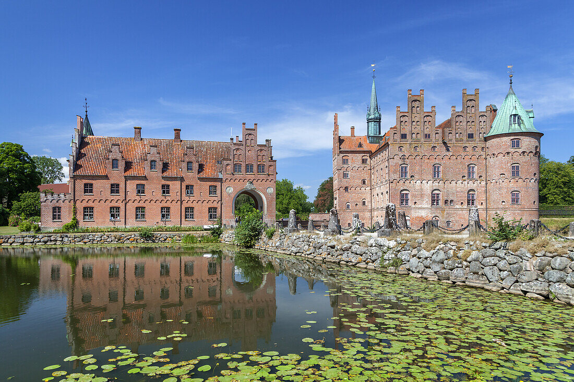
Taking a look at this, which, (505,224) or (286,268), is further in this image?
(286,268)

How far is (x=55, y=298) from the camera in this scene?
11.2 m

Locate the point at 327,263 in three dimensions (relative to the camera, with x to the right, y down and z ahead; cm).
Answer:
(221, 396, 1936)

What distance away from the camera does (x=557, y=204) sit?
4881 cm

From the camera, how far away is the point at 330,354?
21.8ft

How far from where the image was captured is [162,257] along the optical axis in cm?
2191

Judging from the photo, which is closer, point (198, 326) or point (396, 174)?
point (198, 326)

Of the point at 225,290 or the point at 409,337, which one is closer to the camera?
the point at 409,337

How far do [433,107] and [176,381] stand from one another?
41.1m

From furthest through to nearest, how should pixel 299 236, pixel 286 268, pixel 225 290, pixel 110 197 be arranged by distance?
1. pixel 110 197
2. pixel 299 236
3. pixel 286 268
4. pixel 225 290

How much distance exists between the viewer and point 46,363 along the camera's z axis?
630 cm

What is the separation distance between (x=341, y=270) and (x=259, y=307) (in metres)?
7.17

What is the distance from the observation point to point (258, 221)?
93.6 feet

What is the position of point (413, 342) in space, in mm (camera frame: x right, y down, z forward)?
(2535, 3042, 7098)

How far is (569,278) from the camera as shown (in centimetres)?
1073

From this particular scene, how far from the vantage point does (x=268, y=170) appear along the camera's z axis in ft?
134

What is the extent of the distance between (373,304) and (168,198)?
107 ft

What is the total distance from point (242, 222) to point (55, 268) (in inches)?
538

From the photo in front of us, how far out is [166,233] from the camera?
1335 inches

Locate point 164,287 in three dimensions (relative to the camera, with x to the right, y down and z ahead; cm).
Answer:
(-447, 354, 1293)

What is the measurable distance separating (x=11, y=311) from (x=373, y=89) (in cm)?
5214

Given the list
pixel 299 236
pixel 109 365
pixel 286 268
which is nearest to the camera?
pixel 109 365

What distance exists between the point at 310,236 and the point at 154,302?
13.9 metres
